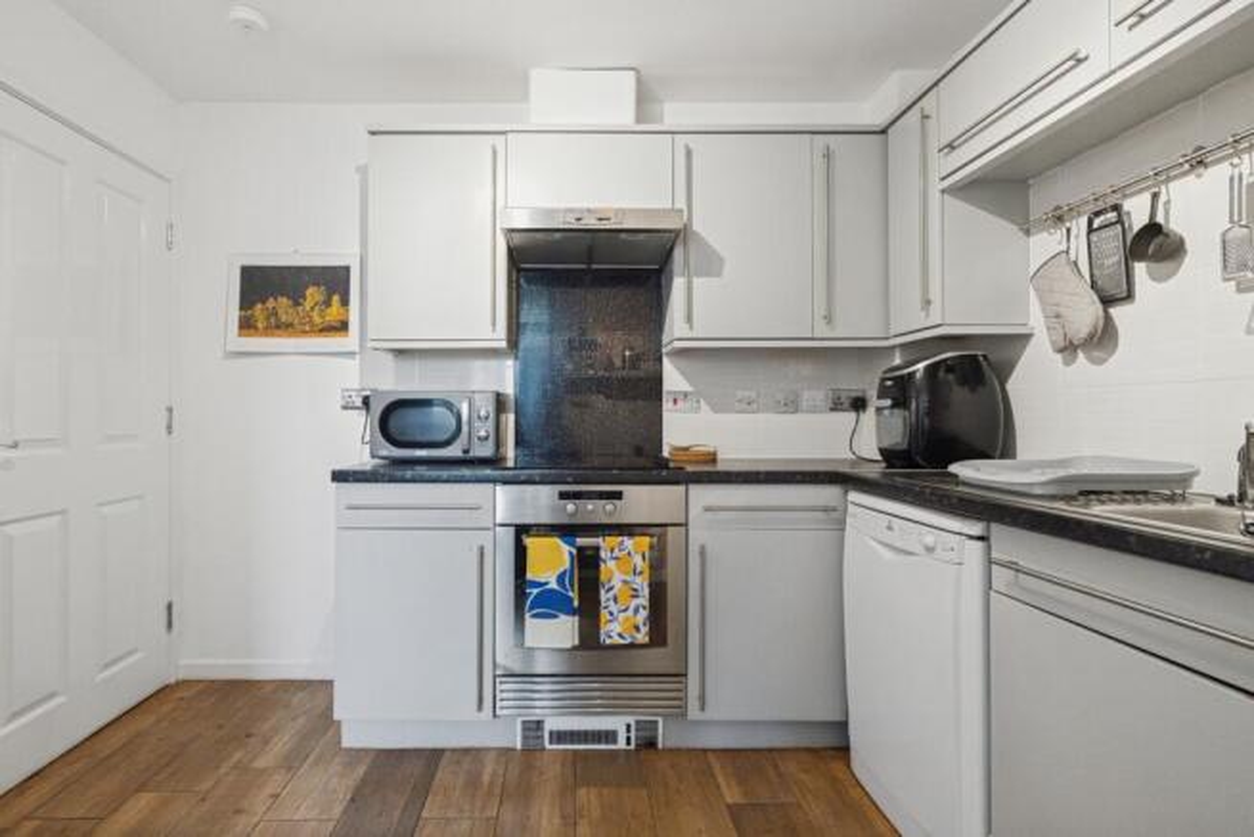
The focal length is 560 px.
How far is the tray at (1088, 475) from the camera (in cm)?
129.5
